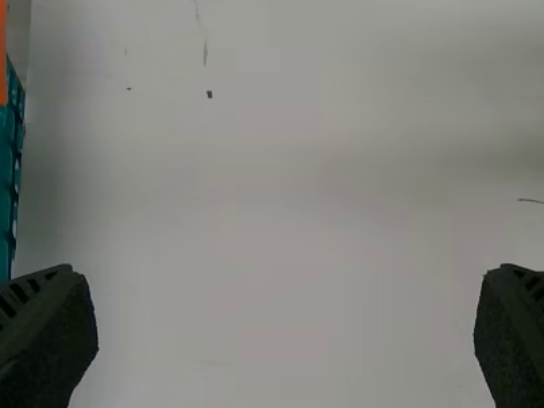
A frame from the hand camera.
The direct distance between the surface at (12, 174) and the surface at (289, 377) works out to 8.7 inches.
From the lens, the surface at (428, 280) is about 14.2 inches away.
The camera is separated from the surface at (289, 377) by 13.1 inches.
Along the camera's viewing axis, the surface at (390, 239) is 14.5 inches out.
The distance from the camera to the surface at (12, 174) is 14.1 inches.
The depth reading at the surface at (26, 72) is 15.8 inches.
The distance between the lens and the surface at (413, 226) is 14.7 inches.
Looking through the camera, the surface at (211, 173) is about 14.9 inches away.
